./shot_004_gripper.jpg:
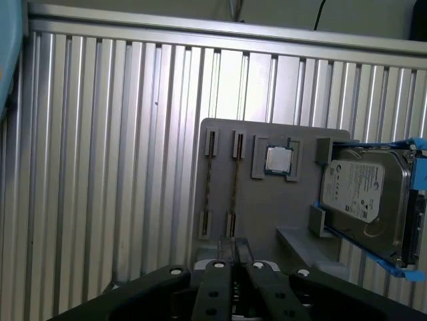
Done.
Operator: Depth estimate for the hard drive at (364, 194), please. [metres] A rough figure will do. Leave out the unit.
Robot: 0.27
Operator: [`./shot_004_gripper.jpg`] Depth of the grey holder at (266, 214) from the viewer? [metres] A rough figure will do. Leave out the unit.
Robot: 0.36
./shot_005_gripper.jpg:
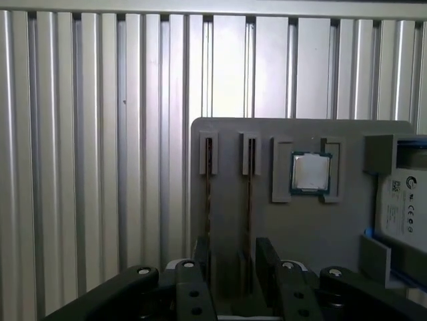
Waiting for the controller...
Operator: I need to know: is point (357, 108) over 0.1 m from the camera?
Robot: Yes.
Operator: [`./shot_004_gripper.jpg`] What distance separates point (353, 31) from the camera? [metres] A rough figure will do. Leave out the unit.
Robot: 0.39
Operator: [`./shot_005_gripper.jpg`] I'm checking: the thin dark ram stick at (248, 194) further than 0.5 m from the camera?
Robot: No.
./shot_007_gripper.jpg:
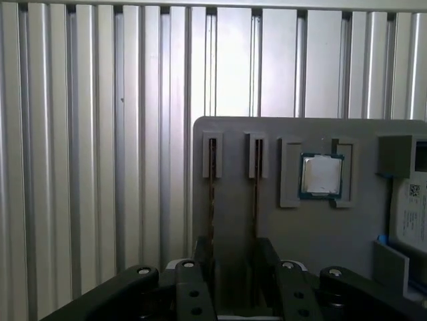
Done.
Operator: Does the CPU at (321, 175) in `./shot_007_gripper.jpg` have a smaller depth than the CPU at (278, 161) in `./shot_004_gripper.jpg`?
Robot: Yes.
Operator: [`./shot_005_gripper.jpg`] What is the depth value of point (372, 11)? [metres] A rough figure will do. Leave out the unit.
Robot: 0.24
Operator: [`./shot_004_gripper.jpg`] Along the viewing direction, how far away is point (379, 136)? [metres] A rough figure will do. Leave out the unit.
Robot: 0.37
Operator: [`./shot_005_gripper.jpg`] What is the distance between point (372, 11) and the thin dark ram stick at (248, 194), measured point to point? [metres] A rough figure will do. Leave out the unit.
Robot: 0.20
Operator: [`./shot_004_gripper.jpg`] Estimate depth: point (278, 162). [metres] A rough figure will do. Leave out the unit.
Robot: 0.35
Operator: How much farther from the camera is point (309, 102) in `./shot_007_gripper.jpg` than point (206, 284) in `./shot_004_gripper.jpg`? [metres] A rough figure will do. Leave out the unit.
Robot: 0.14
